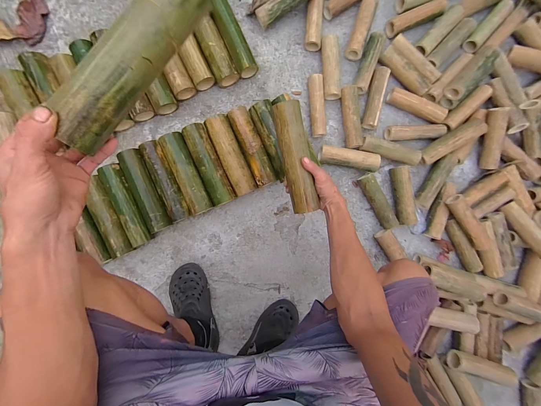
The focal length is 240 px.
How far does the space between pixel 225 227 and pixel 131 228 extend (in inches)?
10.13

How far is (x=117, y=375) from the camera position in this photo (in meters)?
0.336

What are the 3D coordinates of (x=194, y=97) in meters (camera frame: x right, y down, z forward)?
(-0.235, -0.323, 0.744)

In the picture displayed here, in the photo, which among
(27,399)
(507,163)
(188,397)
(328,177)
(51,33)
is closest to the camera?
(27,399)

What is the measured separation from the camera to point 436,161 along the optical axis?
763 millimetres

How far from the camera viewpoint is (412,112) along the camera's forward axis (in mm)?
758

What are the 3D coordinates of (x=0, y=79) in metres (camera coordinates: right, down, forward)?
(-0.705, -0.324, 0.633)

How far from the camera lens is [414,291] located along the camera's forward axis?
1.469 ft

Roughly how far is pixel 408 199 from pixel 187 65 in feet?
2.476

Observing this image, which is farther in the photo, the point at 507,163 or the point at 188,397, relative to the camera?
the point at 507,163

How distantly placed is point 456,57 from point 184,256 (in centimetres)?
106.2

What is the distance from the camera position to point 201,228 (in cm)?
74.3

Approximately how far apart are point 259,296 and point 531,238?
33.17 inches

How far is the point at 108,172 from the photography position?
26.15 inches

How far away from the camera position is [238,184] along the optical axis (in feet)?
2.260

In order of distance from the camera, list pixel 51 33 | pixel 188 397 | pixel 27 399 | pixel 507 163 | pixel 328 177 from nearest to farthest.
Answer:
pixel 27 399 → pixel 188 397 → pixel 328 177 → pixel 51 33 → pixel 507 163

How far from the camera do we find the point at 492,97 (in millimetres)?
762

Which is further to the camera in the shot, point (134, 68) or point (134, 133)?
point (134, 133)

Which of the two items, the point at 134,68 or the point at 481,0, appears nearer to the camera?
the point at 134,68

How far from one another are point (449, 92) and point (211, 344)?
1.005 metres

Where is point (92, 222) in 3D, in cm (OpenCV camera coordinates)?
(-49.5, 5.4, 67.3)

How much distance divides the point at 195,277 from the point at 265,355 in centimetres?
33.0

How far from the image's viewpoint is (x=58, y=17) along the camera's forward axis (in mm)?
704
